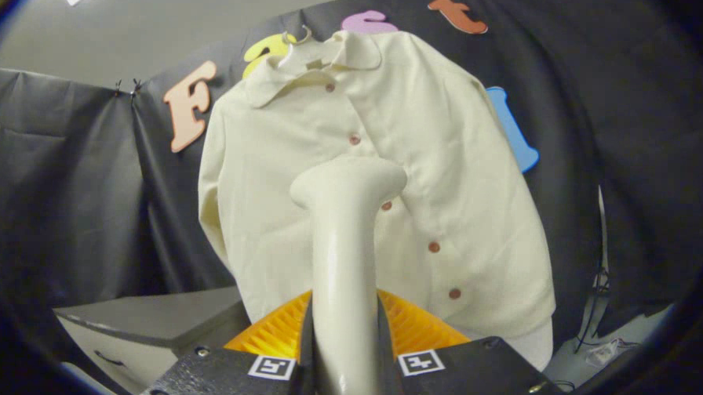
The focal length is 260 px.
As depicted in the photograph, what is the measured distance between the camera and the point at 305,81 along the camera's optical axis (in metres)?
0.34

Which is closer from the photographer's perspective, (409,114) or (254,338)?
(254,338)

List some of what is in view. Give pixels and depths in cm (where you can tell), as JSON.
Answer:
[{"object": "hanger", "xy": [300, 56]}, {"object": "cream buttoned shirt", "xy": [435, 168], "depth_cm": 30.8}, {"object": "garment steamer", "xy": [345, 243]}]

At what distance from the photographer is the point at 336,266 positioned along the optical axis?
0.13m

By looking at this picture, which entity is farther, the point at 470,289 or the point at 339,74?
the point at 339,74

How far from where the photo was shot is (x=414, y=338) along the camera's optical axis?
3.61 inches

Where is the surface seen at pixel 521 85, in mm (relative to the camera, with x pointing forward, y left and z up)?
(627, -562, 411)

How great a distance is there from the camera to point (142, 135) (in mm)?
729

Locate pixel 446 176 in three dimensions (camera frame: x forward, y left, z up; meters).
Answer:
(0.305, -0.119, 0.029)

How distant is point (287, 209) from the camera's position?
31.5 cm

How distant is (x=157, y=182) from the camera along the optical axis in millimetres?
709

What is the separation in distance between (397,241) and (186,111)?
857 millimetres

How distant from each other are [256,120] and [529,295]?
1.542 ft

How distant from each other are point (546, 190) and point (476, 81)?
0.50 m

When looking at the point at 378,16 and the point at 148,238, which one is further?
the point at 378,16

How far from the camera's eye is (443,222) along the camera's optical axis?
295 mm

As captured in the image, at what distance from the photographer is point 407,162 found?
1.032 ft

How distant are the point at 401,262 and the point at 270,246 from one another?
0.16 m
